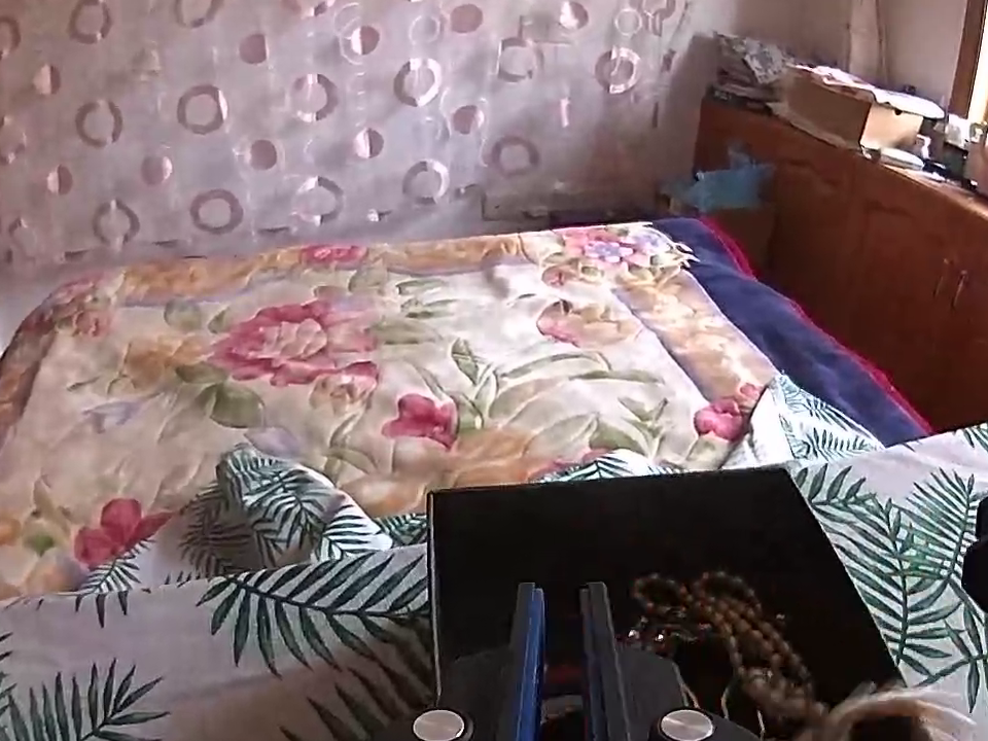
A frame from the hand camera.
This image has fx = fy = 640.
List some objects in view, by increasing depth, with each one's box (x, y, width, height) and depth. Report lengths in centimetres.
- black box: [428, 467, 473, 236]; 22.3 cm
- wooden cabinet: [832, 197, 125, 221]; 136.4 cm
- cardboard box: [781, 69, 142, 80]; 137.5 cm
- wooden cabinet: [767, 162, 94, 174]; 161.3 cm
- blue plastic bag: [670, 146, 105, 68]; 168.2 cm

